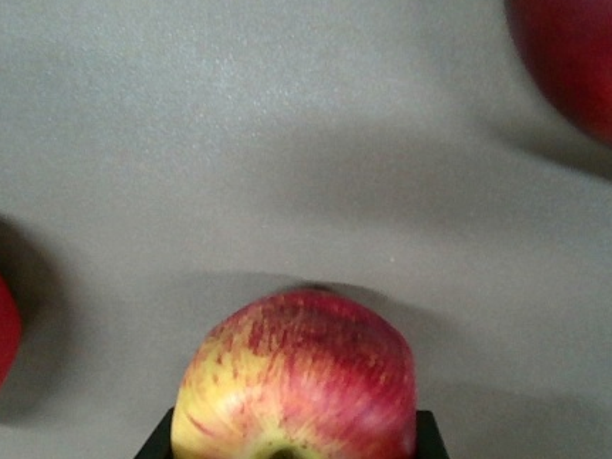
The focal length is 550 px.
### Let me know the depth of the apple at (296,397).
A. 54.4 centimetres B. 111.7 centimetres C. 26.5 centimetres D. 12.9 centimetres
D.

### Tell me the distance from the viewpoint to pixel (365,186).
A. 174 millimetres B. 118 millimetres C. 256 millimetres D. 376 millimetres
A.

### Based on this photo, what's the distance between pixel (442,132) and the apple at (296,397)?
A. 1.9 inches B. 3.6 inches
B.

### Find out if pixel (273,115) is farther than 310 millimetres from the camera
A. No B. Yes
A.

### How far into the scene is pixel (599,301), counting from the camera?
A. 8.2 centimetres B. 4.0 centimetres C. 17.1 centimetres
C.

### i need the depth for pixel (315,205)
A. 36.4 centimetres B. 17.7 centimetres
B.

